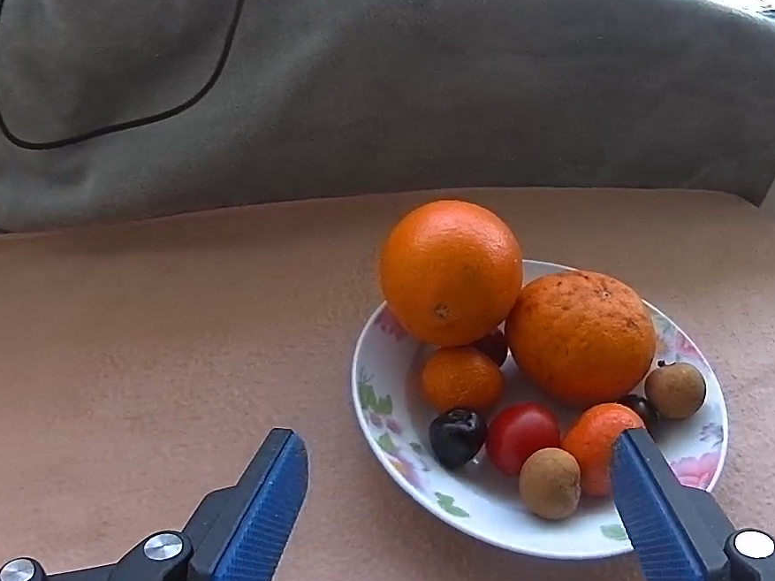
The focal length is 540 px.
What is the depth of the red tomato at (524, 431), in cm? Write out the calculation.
True size ≈ 3.2 cm
Edge pixels: (489, 458), (551, 412)
Size in the image = √((551 − 489)² + (458 − 412)²) = 77 px
Distance from the camera = focal length × true size / size in the image = 540 × 3.2 / 77 = 22.4 cm
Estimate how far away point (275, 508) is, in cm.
9.3
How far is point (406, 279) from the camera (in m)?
0.222
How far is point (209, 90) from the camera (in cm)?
27.8
